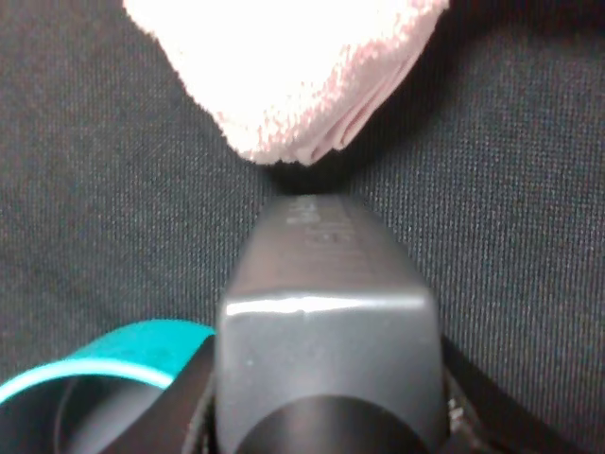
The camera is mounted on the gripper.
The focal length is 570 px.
> How far away does the pink towel at (x=284, y=67) sit from the point where this was shot?
About 14.8 cm.
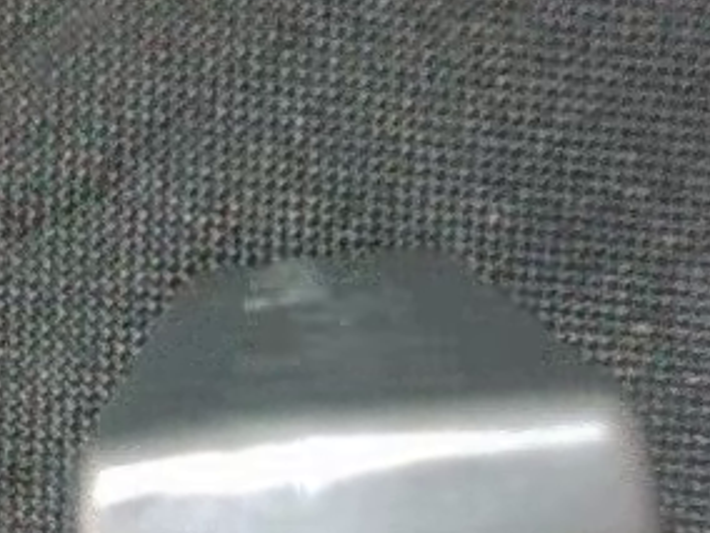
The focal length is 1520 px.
> How far away does the bottle at (x=363, y=526) sit from the point where this was shot?
About 8.7 cm.
